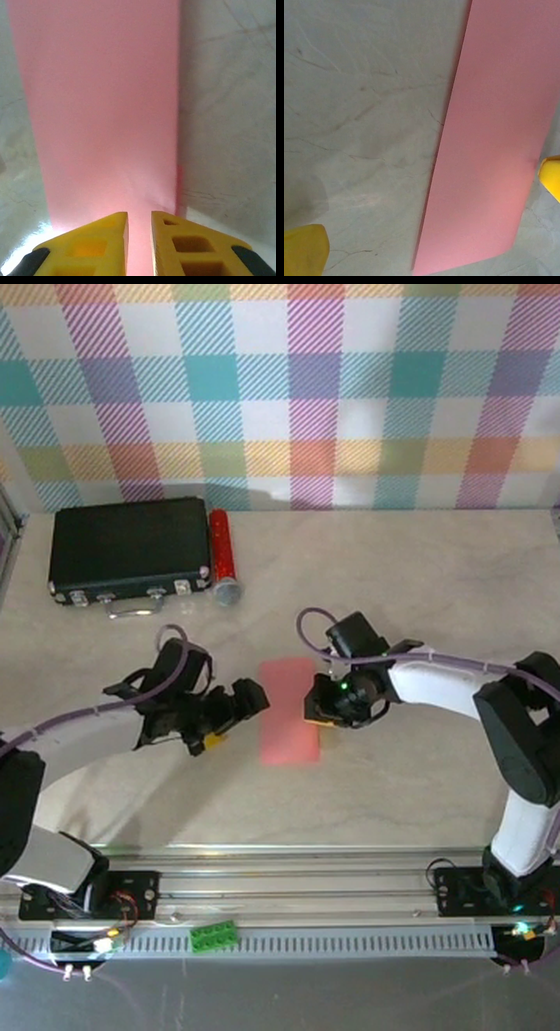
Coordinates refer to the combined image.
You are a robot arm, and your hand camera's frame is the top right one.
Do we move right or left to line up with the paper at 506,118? My answer: right.
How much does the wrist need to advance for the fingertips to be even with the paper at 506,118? Roughly 8.9 cm ahead of the tips.
